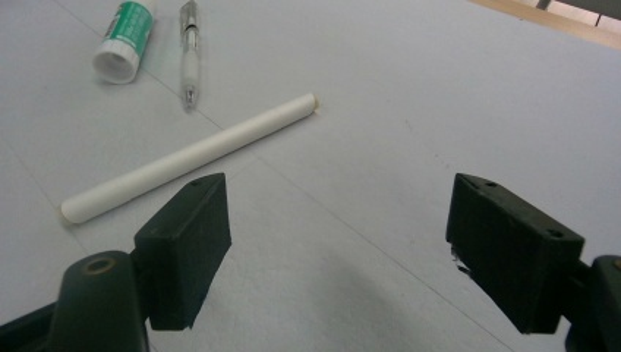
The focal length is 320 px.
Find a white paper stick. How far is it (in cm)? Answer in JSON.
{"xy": [114, 192], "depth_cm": 15.2}
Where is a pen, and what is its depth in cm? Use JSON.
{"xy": [191, 65], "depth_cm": 22.9}
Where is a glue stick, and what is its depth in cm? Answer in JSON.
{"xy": [119, 52], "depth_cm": 20.2}
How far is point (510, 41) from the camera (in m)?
0.280
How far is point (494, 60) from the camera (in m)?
0.260
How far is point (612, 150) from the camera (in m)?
0.200
